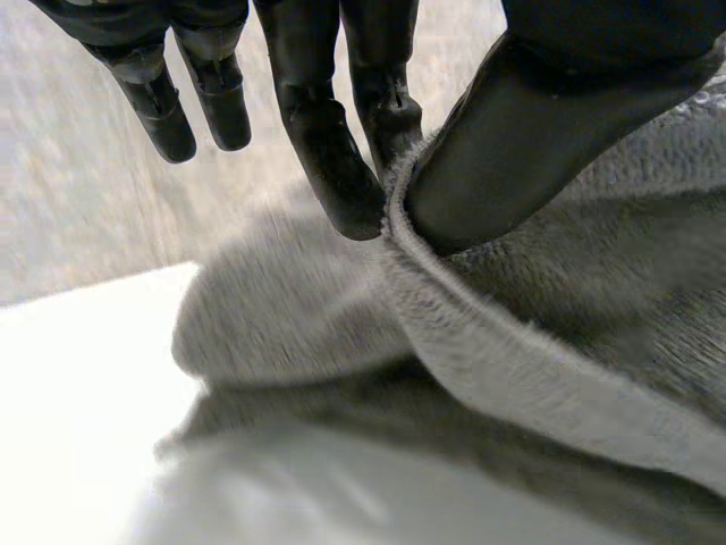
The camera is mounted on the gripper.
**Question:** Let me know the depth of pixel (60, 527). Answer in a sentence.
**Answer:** I'd say 20.9 centimetres.

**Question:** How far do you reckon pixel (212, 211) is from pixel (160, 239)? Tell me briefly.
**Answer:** Roughly 8.3 centimetres.

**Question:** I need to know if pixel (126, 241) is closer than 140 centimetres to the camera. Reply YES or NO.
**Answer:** YES

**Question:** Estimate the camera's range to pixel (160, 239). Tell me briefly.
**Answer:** Roughly 62.5 centimetres from the viewpoint.

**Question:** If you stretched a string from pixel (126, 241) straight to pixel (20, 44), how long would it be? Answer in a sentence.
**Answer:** They're about 24.4 centimetres apart.

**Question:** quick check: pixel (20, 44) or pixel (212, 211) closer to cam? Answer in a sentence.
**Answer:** That would be pixel (20, 44).

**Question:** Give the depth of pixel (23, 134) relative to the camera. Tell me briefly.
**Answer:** Looks like 51.1 centimetres.

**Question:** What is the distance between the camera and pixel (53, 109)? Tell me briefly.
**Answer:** Approximately 52.2 centimetres.

